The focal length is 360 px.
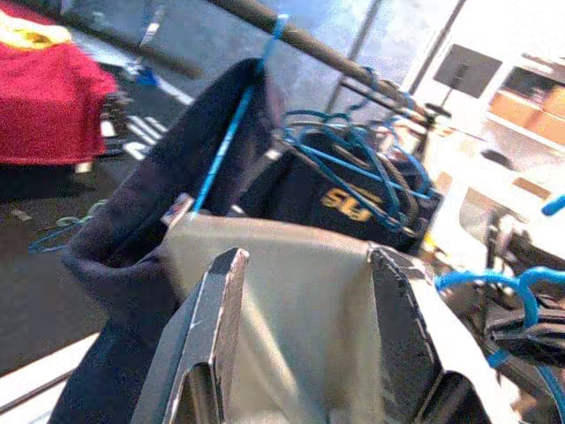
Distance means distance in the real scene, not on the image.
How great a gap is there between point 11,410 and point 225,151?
88.7cm

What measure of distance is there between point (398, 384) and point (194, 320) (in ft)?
0.16

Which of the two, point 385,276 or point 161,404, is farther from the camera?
point 385,276

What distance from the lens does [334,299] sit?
117mm

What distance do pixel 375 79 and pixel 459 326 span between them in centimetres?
44.0

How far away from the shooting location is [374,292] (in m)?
0.11

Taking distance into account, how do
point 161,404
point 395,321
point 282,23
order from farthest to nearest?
point 282,23, point 395,321, point 161,404

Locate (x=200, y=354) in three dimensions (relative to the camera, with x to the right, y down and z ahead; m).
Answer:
(-0.016, 0.027, 0.067)

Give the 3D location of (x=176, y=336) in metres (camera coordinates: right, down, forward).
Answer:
(-0.022, 0.026, 0.073)

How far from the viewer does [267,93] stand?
299mm

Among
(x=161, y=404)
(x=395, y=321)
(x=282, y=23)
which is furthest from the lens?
(x=282, y=23)

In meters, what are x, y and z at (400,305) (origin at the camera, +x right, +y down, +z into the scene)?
(0.027, 0.022, 0.082)

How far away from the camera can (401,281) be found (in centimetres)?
8.6

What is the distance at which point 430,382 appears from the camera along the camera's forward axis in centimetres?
6.9

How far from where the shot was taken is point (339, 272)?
0.381 ft

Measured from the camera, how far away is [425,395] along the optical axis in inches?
2.76

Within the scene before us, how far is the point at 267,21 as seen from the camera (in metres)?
0.29

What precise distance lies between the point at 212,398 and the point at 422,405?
4.1 centimetres

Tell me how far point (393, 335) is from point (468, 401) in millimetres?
23

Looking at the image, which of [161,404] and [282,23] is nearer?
[161,404]

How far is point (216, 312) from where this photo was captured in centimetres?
7.5

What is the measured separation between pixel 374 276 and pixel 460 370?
0.04 meters
